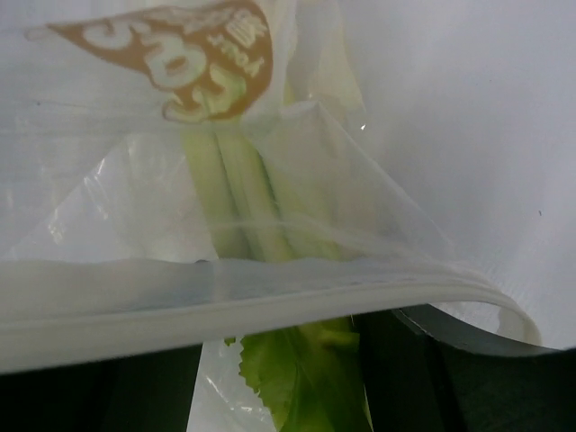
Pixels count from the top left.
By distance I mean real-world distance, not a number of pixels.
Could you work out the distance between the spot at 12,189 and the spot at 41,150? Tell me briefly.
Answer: ~2.7 cm
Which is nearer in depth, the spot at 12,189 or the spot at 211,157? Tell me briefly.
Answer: The spot at 211,157 sits closer.
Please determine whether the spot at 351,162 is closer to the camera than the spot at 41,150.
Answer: yes
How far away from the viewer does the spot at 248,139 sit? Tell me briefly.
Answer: It's about 16.1 cm away.
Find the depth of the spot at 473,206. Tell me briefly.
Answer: 15.1 cm from the camera.
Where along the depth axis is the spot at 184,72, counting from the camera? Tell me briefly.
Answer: About 17.6 cm.
